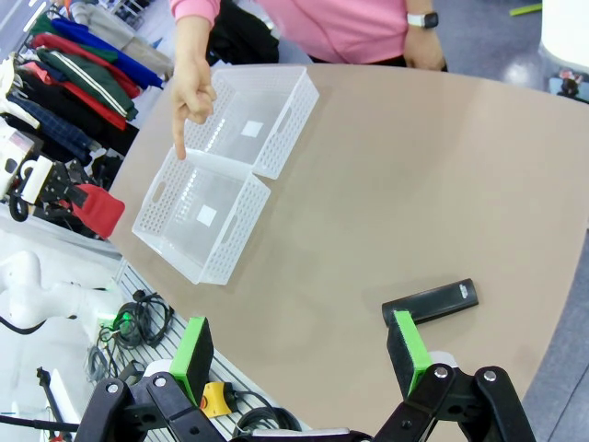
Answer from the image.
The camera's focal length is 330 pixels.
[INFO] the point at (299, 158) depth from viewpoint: 23.4 in
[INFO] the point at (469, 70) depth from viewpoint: 56.2 in
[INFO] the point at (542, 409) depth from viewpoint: 32.9 in
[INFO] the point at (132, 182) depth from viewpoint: 36.9 in
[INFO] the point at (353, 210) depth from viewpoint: 19.8 in
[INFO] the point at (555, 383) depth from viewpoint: 33.2 in
